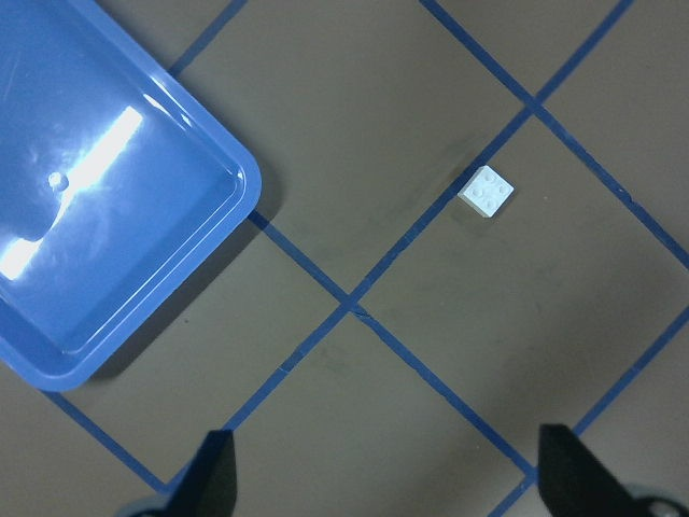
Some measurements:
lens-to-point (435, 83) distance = 17.1 inches.
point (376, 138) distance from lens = 17.1 inches.
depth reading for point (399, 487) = 18.1 inches.
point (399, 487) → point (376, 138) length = 12.4 inches.
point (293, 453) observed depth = 17.8 inches.
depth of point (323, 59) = 16.9 inches.
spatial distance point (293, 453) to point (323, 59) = 13.7 inches.
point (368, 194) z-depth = 17.3 inches.
